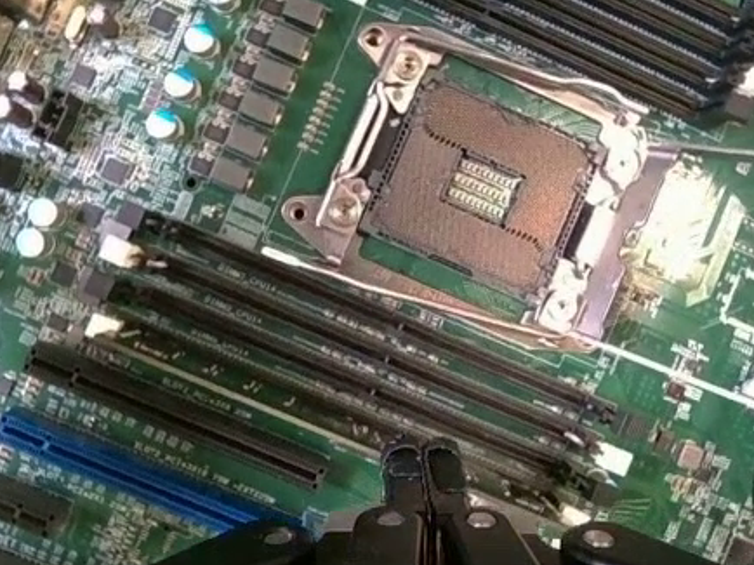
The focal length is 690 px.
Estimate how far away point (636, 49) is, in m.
0.202
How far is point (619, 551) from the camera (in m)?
0.099
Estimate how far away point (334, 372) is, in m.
0.198
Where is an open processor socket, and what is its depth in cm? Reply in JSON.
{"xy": [485, 183], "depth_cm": 20.5}
